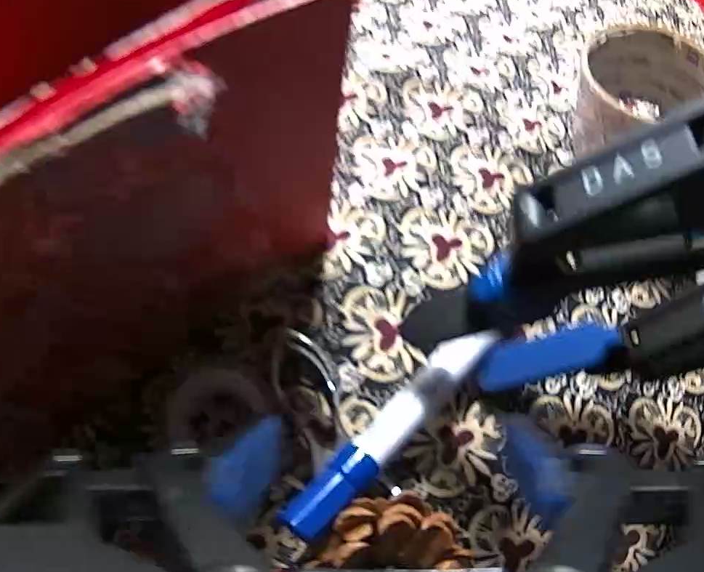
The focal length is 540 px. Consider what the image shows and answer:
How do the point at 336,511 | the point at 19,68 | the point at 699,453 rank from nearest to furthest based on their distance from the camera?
the point at 336,511
the point at 699,453
the point at 19,68

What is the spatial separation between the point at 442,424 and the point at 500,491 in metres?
0.04

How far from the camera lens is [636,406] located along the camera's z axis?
207mm

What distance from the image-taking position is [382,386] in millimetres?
213

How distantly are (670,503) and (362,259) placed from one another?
181 millimetres

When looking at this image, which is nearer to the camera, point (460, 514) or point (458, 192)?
point (460, 514)

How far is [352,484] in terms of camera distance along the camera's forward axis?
0.559 feet

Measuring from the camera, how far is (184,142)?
0.434ft

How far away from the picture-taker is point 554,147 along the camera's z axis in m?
0.28

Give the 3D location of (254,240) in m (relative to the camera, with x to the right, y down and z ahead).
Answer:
(-0.035, -0.016, 0.194)

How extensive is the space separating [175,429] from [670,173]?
0.19 meters

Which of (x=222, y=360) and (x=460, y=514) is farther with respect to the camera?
(x=222, y=360)

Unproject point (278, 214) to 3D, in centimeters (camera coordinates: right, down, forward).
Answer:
(-2.6, -2.5, 19.1)

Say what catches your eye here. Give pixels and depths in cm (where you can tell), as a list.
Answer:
- patterned tablecloth [458, 26]
- red box [94, 158]: 11.5 cm

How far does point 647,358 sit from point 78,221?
6.69 inches

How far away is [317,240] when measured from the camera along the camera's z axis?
0.749 feet

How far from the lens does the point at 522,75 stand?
317 mm

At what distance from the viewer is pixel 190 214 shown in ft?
0.51
